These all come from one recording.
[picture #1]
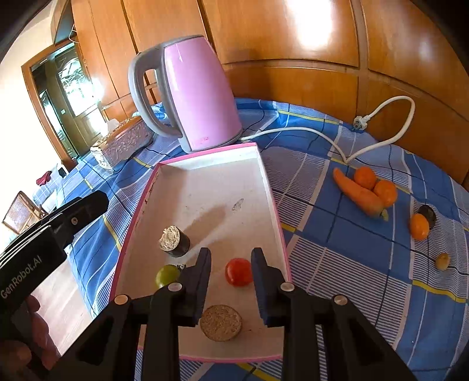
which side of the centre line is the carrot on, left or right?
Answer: right
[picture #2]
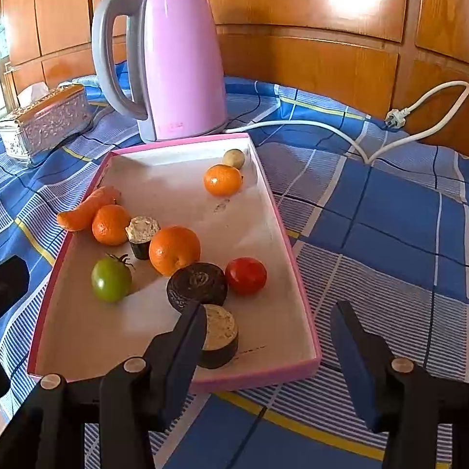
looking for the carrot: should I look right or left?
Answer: left
